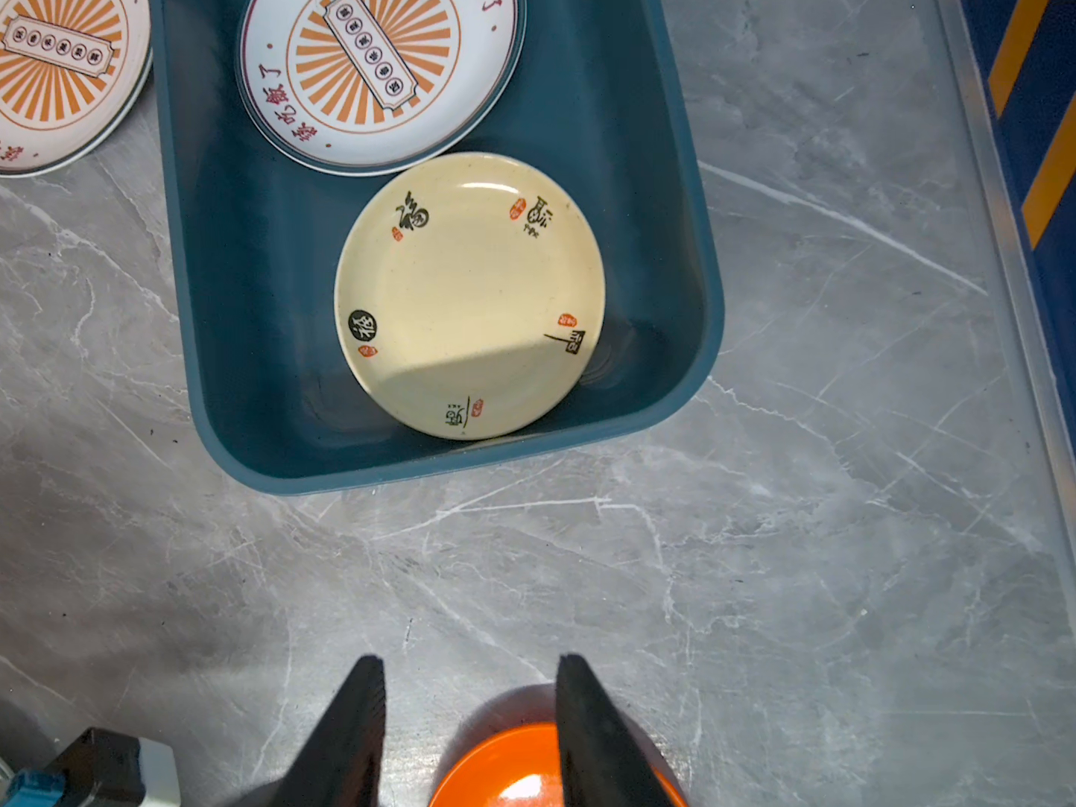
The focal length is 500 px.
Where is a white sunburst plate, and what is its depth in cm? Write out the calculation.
Location: (378, 53)
Endpoints: (238, 68), (513, 68)
Size in the image = 513 − 238 = 275 px
True size ≈ 16.7 cm
Distance = focal length × true size / size in the image = 500 × 16.7 / 275 = 30.4 cm
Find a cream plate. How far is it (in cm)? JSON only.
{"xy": [468, 270], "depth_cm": 29.3}
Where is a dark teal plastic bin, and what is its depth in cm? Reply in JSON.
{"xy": [587, 115], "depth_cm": 29.9}
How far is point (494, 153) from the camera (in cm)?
30.4
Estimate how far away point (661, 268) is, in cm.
26.1
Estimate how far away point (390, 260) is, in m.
0.29
